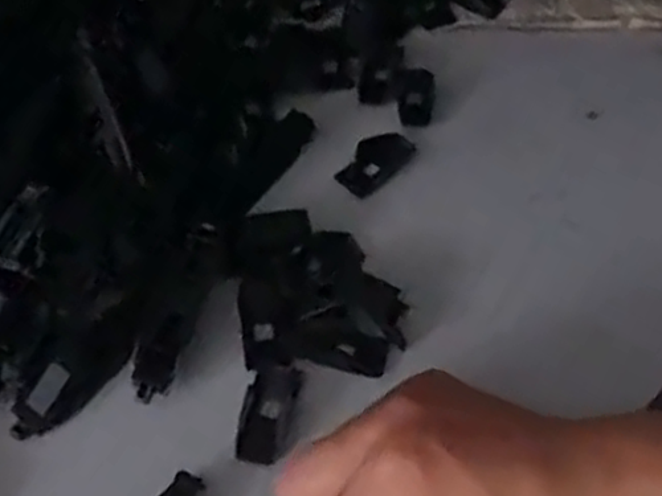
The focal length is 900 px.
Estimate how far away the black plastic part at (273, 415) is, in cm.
35.7
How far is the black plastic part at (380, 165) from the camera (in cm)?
42.4
